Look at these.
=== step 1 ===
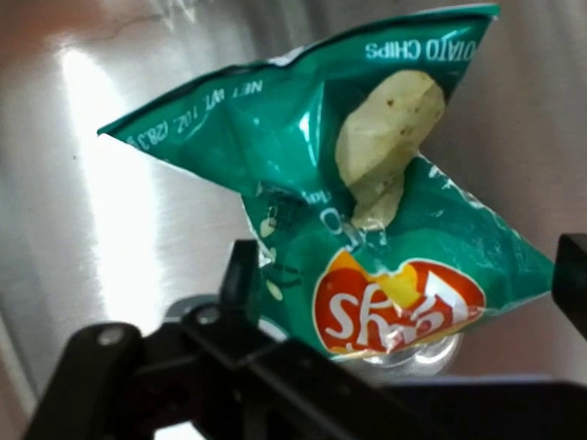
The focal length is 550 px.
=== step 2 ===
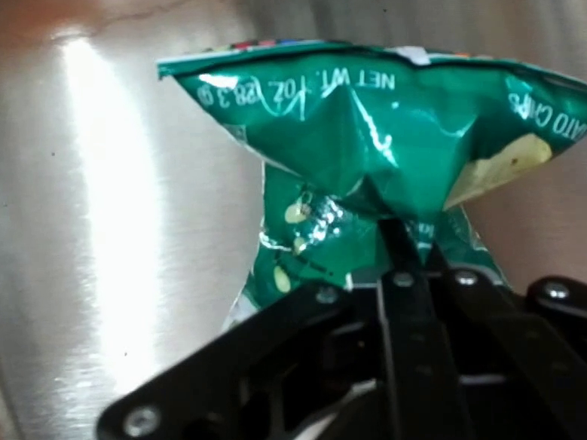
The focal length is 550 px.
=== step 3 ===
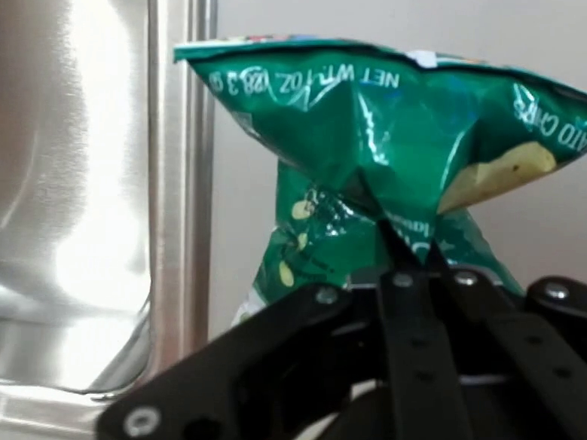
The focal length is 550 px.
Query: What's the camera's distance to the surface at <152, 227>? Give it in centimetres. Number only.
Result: 31.2
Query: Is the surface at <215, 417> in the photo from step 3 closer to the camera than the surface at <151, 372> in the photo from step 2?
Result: yes
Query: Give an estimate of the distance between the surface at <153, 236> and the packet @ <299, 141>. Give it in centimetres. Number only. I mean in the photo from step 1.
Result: 10.7
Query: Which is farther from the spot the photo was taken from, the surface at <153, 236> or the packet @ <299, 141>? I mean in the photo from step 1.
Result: surface at <153, 236>
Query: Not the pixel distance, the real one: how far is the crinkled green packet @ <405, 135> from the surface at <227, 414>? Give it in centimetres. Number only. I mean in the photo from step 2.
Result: 7.9
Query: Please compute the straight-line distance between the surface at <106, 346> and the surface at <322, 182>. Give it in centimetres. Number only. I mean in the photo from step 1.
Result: 6.8
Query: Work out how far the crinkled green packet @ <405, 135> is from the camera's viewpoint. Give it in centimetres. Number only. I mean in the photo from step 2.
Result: 13.4
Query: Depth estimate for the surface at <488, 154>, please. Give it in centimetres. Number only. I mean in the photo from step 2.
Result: 14.0
